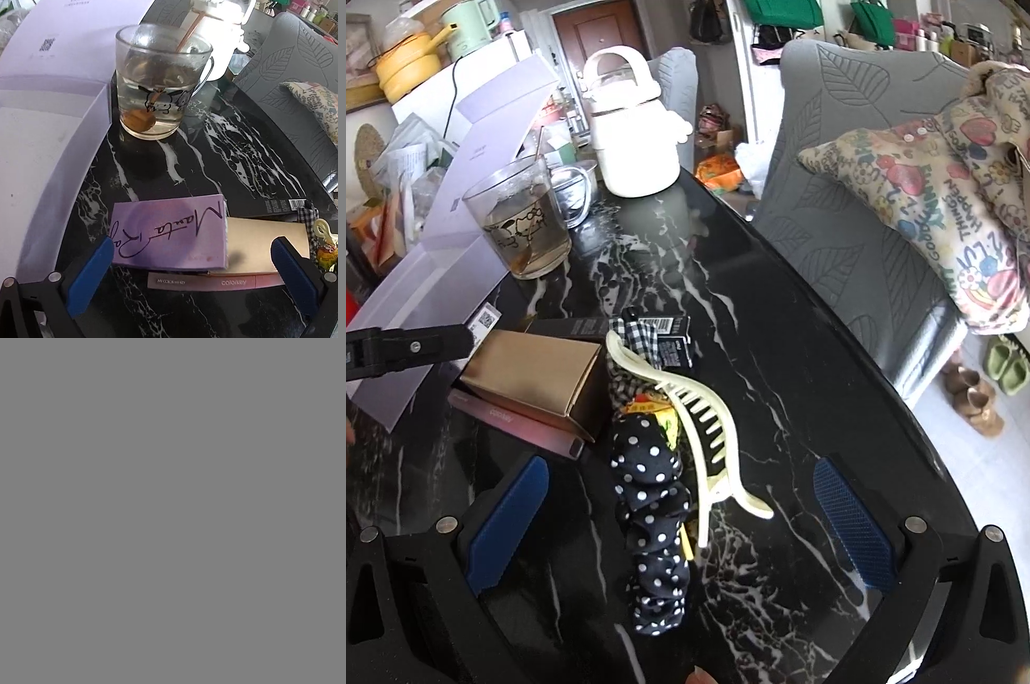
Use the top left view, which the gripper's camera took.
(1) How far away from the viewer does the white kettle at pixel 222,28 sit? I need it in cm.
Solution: 21.3 cm
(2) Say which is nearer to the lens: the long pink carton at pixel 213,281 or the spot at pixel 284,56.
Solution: The long pink carton at pixel 213,281
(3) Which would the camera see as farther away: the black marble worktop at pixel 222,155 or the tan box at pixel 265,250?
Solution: The black marble worktop
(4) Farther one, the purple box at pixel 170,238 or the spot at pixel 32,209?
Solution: The spot at pixel 32,209
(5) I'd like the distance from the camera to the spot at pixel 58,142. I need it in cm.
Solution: 18.6 cm
